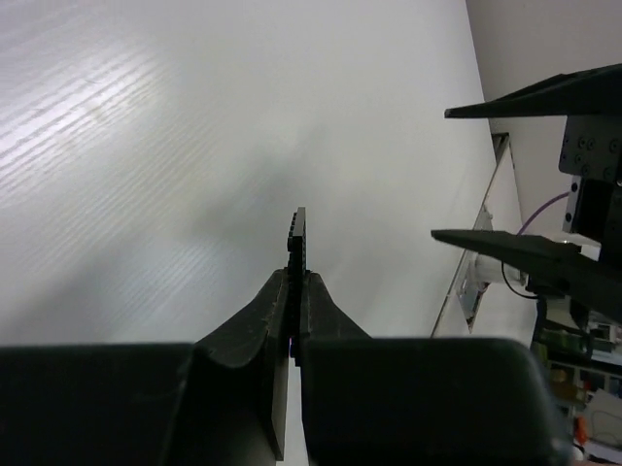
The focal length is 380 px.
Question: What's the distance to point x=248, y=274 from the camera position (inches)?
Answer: 11.1

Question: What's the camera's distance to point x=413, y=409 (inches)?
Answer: 1.2

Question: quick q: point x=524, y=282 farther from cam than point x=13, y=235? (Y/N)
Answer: Y

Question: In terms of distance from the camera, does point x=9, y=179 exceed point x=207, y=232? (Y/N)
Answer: N

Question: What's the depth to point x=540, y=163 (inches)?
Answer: 32.0

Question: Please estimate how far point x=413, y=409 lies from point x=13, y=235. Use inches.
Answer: 8.1

